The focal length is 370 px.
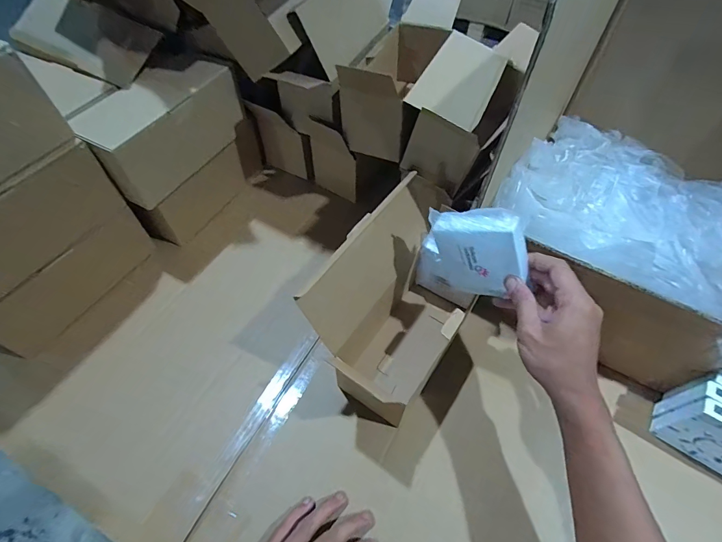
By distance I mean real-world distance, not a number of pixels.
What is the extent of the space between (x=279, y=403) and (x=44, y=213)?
33.5cm

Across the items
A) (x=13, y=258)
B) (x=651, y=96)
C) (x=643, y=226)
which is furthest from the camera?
(x=651, y=96)

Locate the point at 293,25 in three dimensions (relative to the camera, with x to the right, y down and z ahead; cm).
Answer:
(-8.5, -30.6, 47.5)

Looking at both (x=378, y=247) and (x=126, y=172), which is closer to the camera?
(x=378, y=247)

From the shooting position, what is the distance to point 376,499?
0.404 meters

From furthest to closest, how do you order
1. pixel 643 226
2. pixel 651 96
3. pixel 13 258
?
pixel 651 96, pixel 643 226, pixel 13 258

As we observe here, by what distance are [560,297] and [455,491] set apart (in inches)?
9.28

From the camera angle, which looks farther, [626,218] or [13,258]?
[626,218]

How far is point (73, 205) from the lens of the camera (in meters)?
0.435

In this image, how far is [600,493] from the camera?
11.26 inches

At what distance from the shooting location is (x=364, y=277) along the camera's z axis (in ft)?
1.326

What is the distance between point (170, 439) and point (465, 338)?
15.08 inches

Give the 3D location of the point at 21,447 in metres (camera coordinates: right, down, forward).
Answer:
(-0.370, 0.192, 0.405)

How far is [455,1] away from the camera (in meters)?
0.571

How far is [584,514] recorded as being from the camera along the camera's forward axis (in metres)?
0.300

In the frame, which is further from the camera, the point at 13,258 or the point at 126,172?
the point at 126,172

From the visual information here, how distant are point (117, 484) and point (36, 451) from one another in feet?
0.326

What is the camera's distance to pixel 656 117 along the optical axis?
1.750ft

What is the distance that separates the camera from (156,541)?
0.371 m

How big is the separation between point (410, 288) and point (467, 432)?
205 millimetres

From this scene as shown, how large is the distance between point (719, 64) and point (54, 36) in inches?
35.26

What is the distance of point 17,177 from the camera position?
0.395 m

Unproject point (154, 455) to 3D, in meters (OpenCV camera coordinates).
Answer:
(-0.231, 0.207, 0.414)
